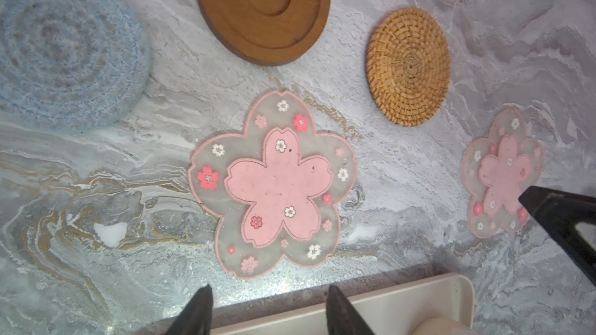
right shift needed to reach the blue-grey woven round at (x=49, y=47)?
no
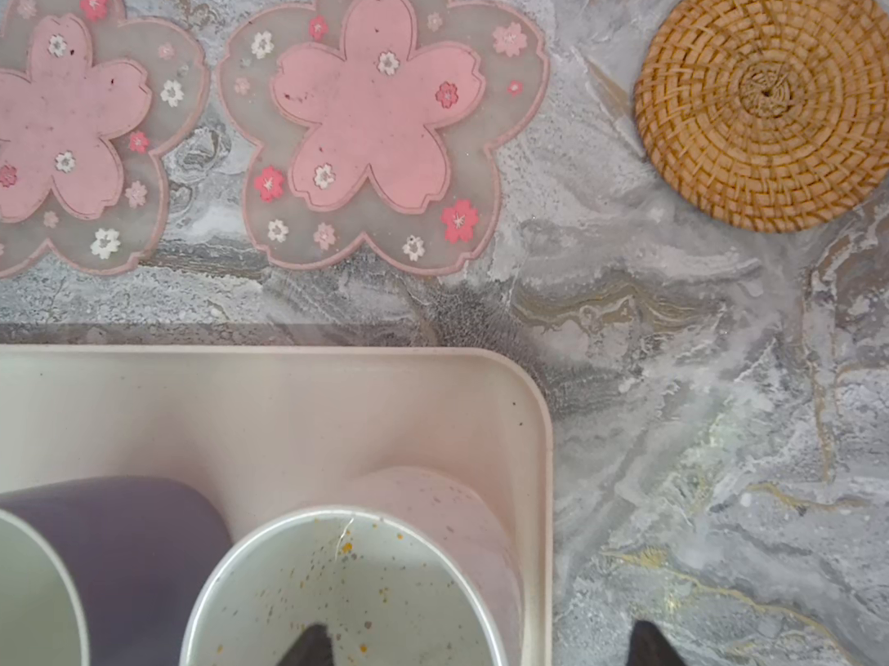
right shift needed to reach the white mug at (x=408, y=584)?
no
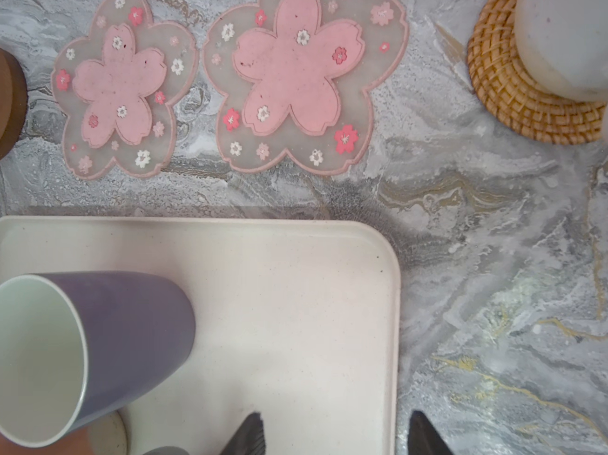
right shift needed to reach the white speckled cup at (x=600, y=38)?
yes
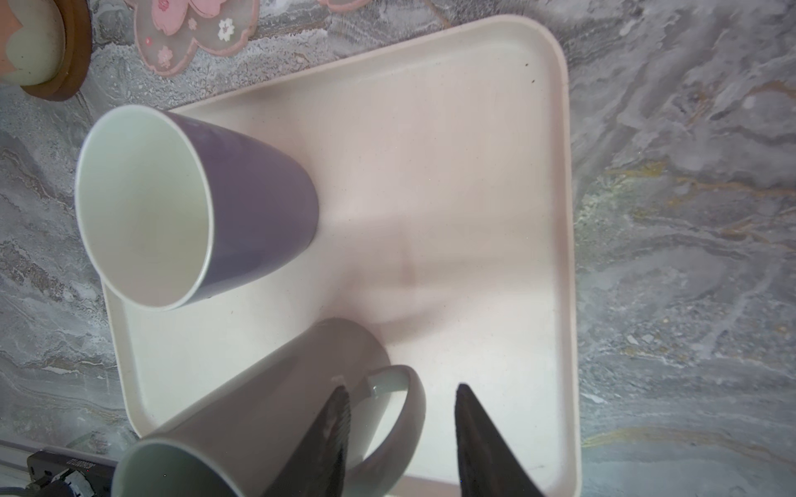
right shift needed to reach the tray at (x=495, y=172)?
yes
